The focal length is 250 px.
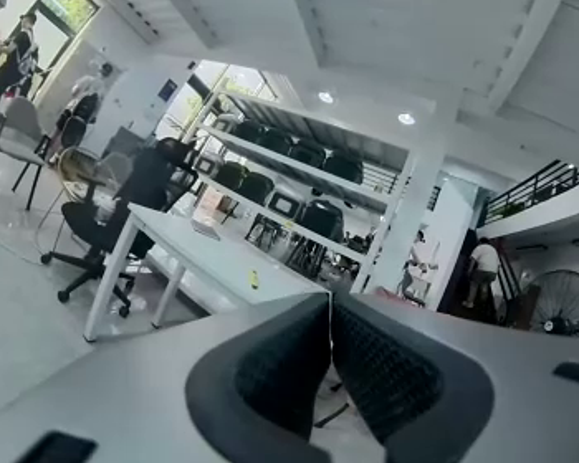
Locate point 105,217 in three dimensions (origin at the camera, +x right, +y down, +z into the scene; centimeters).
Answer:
(-128.8, -4.3, 161.4)

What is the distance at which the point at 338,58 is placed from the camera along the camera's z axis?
2616mm

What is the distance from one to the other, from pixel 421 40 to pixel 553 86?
1.39 m

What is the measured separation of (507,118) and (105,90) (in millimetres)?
6602

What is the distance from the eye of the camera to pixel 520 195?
197.94 inches

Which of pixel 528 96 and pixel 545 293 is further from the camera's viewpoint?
pixel 545 293

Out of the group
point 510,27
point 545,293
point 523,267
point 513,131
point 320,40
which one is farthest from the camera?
point 523,267

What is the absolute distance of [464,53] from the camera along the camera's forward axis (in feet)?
5.20

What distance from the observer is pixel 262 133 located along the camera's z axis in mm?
2316

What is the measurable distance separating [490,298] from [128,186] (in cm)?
631.2

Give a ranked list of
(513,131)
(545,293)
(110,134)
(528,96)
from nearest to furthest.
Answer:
(528,96) < (513,131) < (545,293) < (110,134)

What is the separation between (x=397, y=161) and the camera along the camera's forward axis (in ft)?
6.78

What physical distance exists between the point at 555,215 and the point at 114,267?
5.92m

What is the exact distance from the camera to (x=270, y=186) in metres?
2.23

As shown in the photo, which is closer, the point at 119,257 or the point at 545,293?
the point at 119,257

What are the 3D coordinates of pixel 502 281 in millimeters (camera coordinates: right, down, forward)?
(4634, 1386, 4531)

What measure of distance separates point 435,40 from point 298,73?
1800 mm

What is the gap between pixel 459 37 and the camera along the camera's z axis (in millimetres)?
1453

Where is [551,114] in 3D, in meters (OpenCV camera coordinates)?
(2.690, -1.061, 1.550)

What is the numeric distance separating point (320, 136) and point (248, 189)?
0.91m

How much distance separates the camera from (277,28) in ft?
8.44

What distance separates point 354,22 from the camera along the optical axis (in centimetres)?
191.3

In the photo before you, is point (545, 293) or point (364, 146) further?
point (545, 293)
